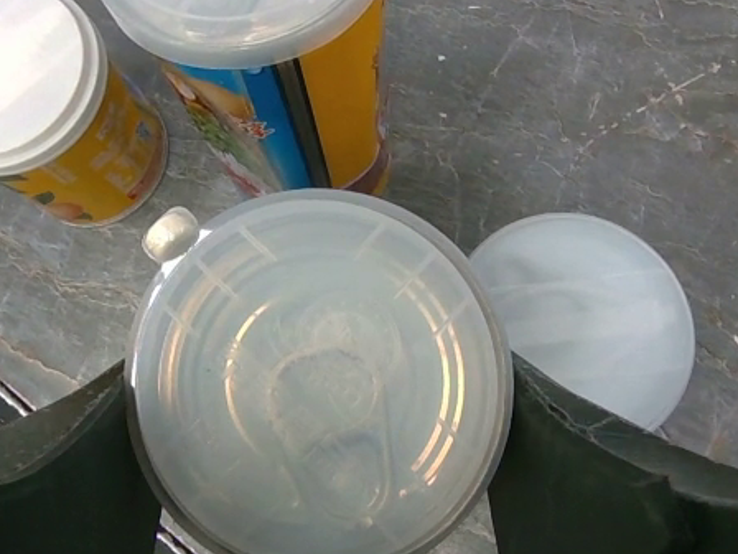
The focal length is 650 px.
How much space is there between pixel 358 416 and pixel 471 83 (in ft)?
0.651

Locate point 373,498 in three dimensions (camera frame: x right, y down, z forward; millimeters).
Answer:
(1, 37, 106)

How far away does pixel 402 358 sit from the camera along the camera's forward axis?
0.357 ft

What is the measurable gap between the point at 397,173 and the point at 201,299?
0.545ft

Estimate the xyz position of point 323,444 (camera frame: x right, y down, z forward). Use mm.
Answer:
(-8, 28, 106)

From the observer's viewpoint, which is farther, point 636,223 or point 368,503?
point 636,223

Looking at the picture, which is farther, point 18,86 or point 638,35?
point 638,35

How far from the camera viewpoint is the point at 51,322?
0.255 m

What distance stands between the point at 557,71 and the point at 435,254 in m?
0.189

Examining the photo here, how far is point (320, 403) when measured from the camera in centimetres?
10.7

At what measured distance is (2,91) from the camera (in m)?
0.196

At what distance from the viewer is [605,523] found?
0.079 meters

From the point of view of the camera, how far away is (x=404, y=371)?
109mm

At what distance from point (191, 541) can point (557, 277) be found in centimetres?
16.4

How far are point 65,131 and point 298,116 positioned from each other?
0.296ft

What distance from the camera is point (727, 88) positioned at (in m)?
0.266

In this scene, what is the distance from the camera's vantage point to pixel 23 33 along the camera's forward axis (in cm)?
20.0

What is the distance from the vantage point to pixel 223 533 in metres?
0.104

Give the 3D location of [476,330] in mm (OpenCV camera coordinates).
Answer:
(18, 9, 111)

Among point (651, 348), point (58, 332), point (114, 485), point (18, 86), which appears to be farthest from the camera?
point (58, 332)

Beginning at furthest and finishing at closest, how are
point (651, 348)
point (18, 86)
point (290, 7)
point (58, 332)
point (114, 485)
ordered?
point (58, 332), point (18, 86), point (651, 348), point (290, 7), point (114, 485)

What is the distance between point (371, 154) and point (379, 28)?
6.2cm

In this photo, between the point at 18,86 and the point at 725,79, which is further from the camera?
the point at 725,79
